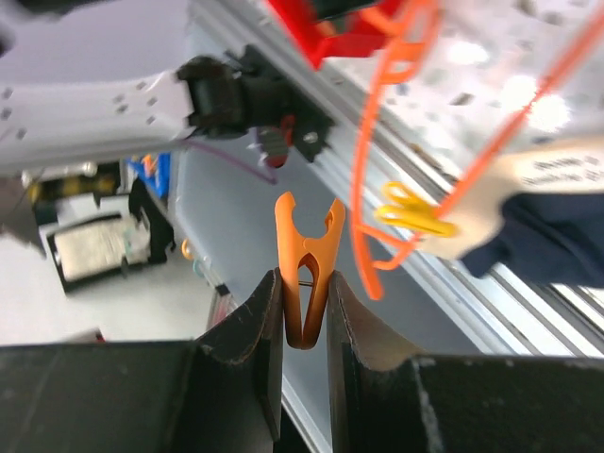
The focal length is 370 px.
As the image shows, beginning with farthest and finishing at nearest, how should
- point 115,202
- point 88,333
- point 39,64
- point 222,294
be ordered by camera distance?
point 115,202 → point 88,333 → point 222,294 → point 39,64

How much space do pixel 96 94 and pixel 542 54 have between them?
380mm

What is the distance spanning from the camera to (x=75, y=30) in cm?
55.5

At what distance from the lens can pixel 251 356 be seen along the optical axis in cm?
6.6

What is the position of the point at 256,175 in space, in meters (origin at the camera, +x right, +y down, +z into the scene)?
(-0.087, -0.094, 0.610)

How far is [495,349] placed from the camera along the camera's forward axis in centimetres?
3.4

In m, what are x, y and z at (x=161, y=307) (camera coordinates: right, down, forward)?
(-0.934, 0.474, 2.341)

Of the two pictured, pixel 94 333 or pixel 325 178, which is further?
pixel 94 333

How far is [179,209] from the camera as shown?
3.095 ft

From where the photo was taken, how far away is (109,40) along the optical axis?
591 mm

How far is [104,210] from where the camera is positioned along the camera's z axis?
8.327 ft

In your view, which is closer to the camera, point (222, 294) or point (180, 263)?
point (222, 294)

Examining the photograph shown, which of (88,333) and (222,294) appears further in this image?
(88,333)

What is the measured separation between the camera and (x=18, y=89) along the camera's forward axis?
1.052ft

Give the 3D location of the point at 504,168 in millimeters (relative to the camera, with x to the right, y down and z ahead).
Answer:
(149, -49, 281)

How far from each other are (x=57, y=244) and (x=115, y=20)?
7.007 ft

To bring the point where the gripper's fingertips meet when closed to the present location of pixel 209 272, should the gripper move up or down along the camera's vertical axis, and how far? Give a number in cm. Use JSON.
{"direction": "down", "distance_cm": 7.7}

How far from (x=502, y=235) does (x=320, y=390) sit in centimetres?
47.1

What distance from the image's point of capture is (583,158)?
244mm

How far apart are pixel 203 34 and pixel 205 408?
70.2 cm

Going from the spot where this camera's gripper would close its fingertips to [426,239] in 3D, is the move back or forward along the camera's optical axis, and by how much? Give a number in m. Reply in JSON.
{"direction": "forward", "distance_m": 0.128}

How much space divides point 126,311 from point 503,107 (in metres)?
2.439

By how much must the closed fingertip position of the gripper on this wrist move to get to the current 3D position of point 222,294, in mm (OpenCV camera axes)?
(-191, 120, 669)

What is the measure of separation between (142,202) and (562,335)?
2.378 m

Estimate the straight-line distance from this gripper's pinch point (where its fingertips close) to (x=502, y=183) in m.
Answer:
0.207

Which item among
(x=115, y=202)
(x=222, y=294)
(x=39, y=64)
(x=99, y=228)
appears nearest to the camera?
(x=39, y=64)

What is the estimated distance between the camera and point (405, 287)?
16.66 inches
